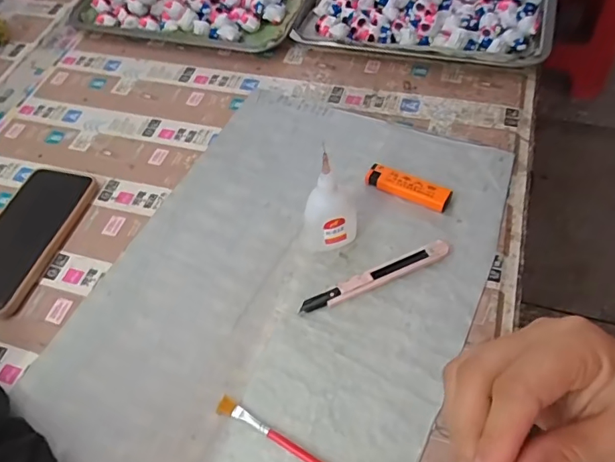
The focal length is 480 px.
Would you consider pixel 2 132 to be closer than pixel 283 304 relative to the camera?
No

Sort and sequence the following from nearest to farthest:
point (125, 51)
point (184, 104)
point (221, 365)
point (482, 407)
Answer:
point (482, 407) < point (221, 365) < point (184, 104) < point (125, 51)

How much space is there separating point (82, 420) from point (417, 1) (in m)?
0.564

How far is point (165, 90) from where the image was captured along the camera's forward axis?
23.14 inches

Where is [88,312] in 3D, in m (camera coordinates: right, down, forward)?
(-0.190, 0.071, 0.416)

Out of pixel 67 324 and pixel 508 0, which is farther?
pixel 508 0

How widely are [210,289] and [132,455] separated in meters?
0.141

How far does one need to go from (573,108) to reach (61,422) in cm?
155.6

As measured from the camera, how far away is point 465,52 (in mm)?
543

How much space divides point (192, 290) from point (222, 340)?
0.057 meters

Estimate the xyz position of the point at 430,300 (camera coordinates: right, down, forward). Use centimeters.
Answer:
(10.0, 5.7, 39.3)

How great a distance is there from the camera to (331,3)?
2.032 feet

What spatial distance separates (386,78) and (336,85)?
59mm

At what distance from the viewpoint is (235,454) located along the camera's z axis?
0.337 m

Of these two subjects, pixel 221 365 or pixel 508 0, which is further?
pixel 508 0

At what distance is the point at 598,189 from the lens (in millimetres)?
1311

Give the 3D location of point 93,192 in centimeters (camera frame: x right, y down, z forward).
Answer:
(-21.9, -3.9, 49.7)

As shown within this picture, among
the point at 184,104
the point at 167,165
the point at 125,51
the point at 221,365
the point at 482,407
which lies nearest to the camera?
the point at 482,407

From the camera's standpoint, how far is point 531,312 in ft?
3.711

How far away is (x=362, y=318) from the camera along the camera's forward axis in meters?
0.390

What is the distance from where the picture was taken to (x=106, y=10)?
26.35 inches

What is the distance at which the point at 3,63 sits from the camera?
25.32 inches

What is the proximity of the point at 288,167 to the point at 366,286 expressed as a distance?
16.3 centimetres
